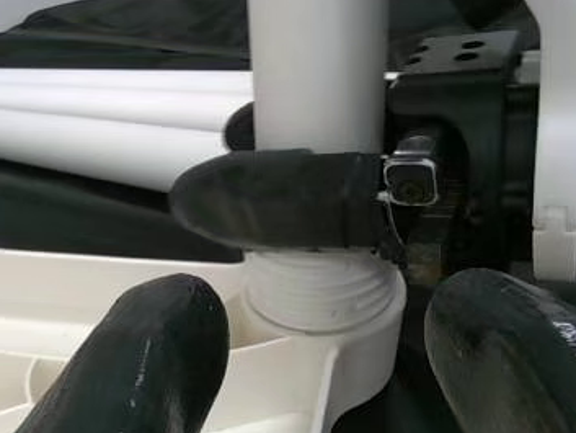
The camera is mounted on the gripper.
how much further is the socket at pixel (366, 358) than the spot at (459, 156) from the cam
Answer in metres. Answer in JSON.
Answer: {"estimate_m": 0.044}
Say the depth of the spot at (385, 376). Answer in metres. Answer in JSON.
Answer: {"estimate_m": 0.208}
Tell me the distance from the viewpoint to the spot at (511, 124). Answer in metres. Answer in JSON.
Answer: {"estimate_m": 0.149}
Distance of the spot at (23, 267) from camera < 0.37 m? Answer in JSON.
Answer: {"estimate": true}
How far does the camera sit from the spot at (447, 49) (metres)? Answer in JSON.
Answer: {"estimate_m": 0.169}
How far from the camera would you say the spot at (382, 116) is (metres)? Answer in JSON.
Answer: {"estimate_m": 0.163}
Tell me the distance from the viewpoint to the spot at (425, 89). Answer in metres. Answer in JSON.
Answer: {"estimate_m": 0.155}
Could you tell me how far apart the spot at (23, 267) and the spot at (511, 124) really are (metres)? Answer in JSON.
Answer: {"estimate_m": 0.168}
